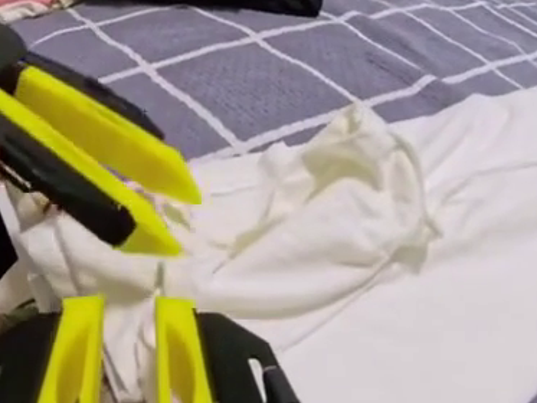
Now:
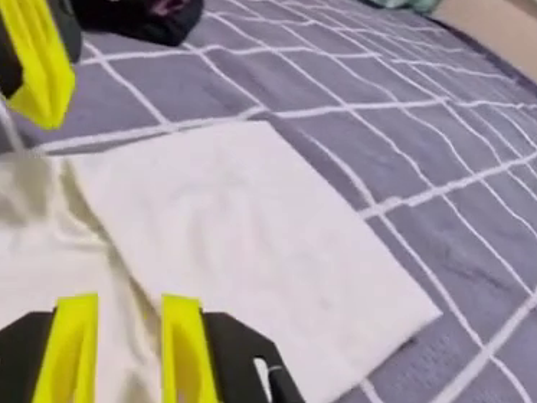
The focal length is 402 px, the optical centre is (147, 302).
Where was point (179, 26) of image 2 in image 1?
out of view
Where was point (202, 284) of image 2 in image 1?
[471, 270]
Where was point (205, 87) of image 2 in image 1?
[367, 59]
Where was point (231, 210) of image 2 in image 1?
[466, 192]
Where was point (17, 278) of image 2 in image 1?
[321, 286]
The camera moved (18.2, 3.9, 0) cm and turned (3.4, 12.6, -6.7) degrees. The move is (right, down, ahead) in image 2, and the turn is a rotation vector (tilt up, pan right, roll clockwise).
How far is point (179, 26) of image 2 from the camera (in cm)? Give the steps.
Same point in image 1: out of view, so can't triangulate
Estimated depth ≈ 72.6 cm
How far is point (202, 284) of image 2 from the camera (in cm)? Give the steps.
Same point in image 1: (471, 270)
Lens distortion: too large to triangulate
Estimated depth ≈ 37.0 cm
